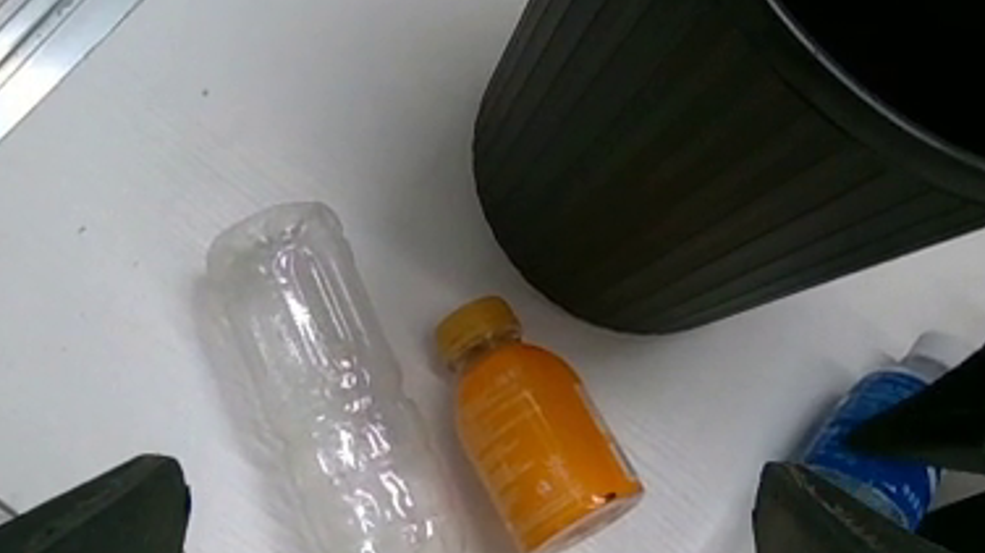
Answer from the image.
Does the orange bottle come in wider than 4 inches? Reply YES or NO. NO
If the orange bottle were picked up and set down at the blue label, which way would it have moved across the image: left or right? right
